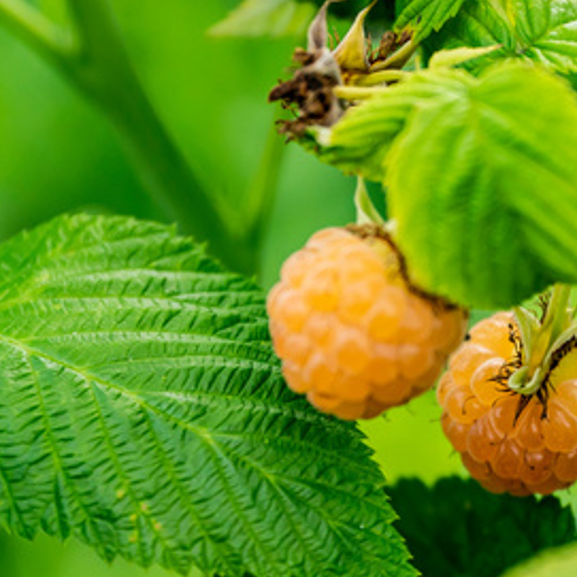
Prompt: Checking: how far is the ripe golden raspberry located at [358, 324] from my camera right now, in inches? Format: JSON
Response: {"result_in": 6.9}

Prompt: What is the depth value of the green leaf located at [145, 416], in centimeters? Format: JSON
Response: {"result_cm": 19.1}

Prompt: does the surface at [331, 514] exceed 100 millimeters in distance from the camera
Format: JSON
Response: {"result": true}

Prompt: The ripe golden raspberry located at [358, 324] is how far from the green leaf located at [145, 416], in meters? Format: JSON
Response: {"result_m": 0.030}

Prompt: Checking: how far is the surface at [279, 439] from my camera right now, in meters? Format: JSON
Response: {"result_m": 0.189}

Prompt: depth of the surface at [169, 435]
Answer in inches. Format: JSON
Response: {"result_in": 7.5}

